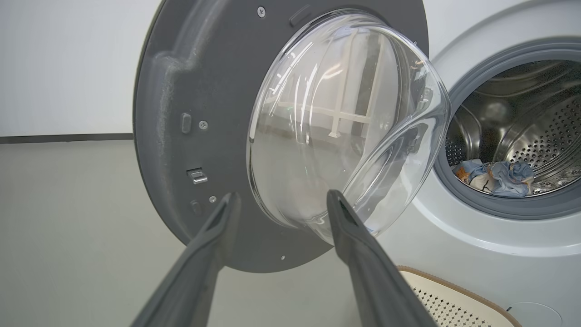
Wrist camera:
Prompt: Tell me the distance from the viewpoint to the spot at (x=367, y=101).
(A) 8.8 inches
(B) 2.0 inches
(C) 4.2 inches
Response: (A)

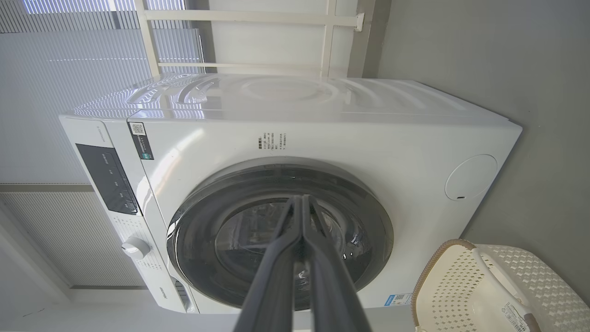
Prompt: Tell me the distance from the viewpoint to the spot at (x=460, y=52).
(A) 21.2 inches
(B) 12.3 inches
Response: (A)

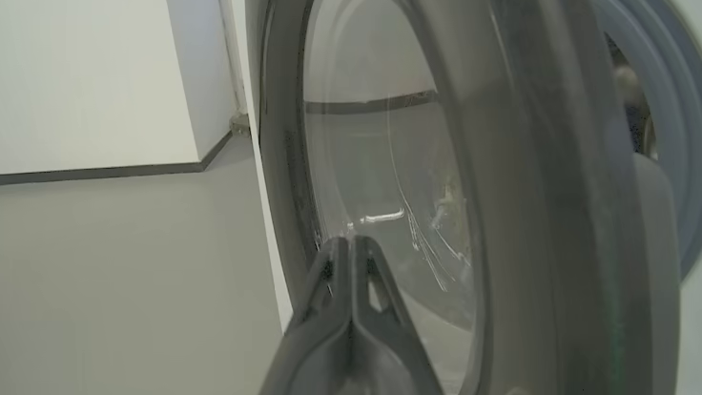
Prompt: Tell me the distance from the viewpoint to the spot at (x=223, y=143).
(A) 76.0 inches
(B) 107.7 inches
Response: (A)

